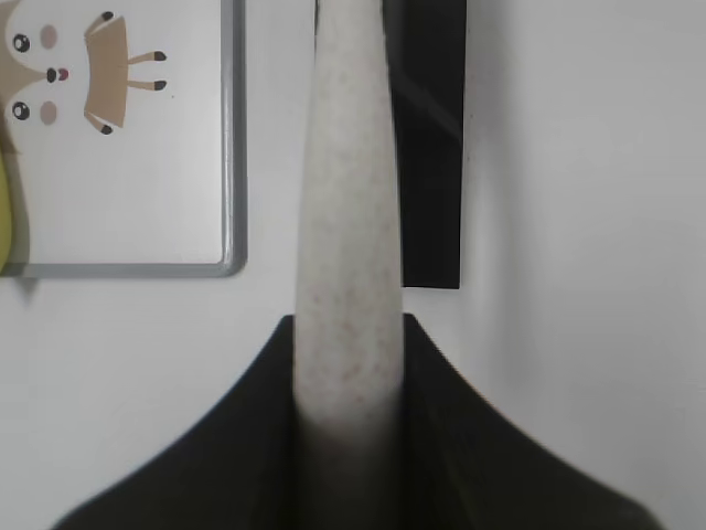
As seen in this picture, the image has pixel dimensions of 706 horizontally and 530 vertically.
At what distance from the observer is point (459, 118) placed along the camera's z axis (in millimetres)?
270

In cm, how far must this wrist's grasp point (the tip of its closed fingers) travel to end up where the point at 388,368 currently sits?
3.4

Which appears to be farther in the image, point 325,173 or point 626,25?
point 626,25

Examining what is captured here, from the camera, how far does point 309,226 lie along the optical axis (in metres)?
0.09

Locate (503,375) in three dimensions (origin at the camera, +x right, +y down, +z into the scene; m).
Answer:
(0.075, 0.067, 0.276)

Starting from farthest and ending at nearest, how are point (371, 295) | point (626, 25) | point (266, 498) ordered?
point (626, 25), point (371, 295), point (266, 498)

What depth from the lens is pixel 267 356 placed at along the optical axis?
97mm

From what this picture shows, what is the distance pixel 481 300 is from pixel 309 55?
15.6cm

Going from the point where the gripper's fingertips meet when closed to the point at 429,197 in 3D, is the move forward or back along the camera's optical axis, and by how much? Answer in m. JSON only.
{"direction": "forward", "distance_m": 0.154}

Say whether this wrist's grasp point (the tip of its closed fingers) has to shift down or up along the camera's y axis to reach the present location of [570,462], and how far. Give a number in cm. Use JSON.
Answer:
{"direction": "down", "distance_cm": 8.3}

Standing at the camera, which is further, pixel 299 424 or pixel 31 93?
pixel 31 93

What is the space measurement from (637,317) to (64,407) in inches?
12.25

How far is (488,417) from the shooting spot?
7.9cm

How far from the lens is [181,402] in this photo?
0.985 feet

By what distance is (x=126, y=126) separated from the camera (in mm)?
295

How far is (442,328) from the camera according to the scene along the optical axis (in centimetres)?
28.0

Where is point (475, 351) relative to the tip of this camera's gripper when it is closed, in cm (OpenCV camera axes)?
(6.3, 2.9, 15.7)

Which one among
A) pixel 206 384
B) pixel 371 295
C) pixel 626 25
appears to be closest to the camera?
pixel 371 295

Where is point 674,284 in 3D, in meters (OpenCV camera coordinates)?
(0.154, 0.019, 0.263)

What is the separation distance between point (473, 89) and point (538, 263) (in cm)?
9.3

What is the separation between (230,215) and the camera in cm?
28.8

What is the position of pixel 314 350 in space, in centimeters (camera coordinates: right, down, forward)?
(-0.6, 1.7, 8.7)

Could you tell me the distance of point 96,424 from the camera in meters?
0.31

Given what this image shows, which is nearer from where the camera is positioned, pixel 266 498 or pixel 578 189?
pixel 266 498

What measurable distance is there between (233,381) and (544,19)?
24.6cm

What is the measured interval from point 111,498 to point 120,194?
0.861 feet

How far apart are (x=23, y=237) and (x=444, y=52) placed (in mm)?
250
